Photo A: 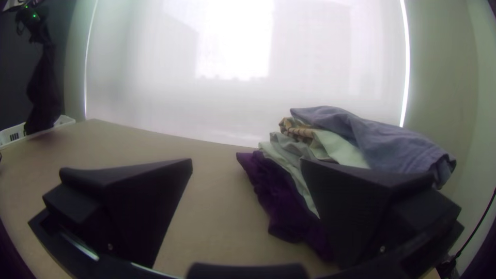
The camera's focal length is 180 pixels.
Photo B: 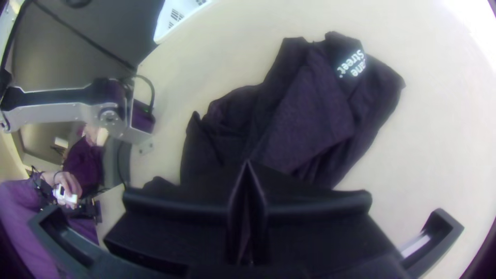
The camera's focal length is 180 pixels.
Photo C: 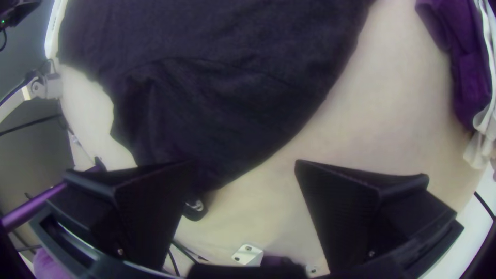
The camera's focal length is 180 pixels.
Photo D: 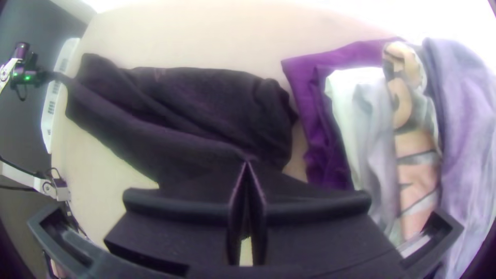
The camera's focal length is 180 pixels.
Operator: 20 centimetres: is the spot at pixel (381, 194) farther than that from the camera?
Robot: No
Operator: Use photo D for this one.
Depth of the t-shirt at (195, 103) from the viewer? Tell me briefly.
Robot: Roughly 21.8 centimetres.
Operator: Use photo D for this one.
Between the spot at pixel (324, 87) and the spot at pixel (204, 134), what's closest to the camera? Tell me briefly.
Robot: The closer one is the spot at pixel (324, 87).
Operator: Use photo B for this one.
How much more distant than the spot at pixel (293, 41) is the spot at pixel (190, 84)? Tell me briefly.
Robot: by 9.1 centimetres
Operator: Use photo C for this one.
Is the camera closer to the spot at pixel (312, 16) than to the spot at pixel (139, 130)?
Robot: Yes
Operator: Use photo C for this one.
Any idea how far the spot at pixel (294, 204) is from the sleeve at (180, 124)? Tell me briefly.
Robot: About 13.1 centimetres, straight-line.
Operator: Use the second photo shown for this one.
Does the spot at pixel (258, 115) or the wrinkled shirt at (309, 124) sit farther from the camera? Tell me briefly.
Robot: The spot at pixel (258, 115) is deeper.
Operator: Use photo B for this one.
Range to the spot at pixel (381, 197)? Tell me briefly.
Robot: Its depth is about 12.6 centimetres.
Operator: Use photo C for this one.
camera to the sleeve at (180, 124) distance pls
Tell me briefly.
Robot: It's 15.9 centimetres away.
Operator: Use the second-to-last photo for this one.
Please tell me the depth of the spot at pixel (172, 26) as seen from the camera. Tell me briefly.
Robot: It's about 14.2 centimetres away.
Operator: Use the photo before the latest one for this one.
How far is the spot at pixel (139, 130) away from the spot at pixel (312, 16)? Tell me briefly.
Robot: I get 19.9 centimetres.
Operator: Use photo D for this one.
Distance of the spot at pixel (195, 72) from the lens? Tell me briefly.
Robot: Roughly 23.9 centimetres from the viewpoint.
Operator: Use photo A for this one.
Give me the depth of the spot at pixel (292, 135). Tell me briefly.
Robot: Maybe 30.1 centimetres.
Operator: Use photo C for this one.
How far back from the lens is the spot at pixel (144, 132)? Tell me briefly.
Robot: 16.9 centimetres.
